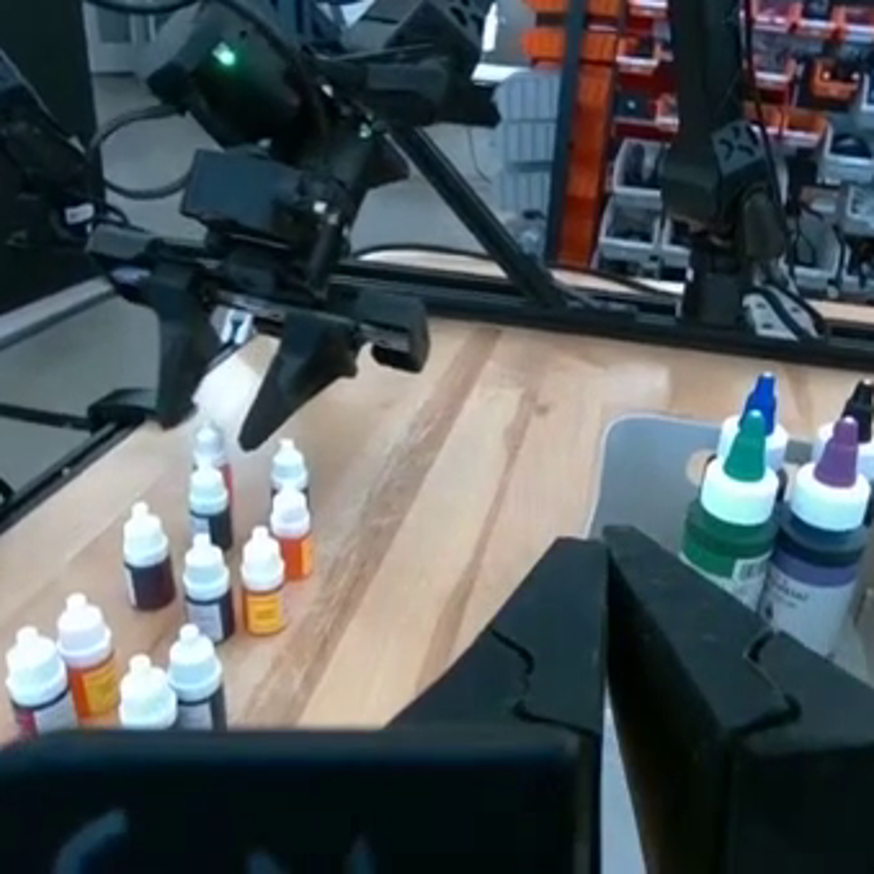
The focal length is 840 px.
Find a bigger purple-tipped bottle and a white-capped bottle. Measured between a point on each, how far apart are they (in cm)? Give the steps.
Bigger purple-tipped bottle: at (821, 527), depth: about 30.8 cm
White-capped bottle: at (192, 663), depth: about 28.7 cm
Gap across the image: about 22.9 cm
Depth gap = 30.8 - 28.7 = 2.1 cm
Straight-line distance = sqrt(gap across the image^2 + depth gap^2) = sqrt(22.9^2 + 2.1^2) = 23.0 cm
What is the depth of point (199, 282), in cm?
44.1
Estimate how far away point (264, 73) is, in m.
0.432
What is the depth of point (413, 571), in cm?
40.5
